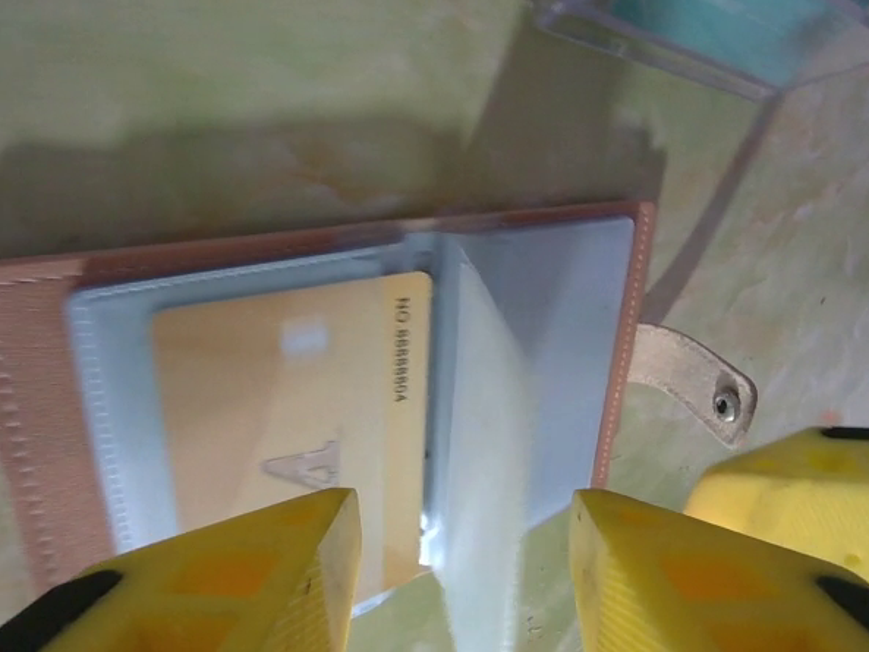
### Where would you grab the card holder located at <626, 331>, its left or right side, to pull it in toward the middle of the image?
left

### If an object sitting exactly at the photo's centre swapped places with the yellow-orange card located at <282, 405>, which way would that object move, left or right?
left

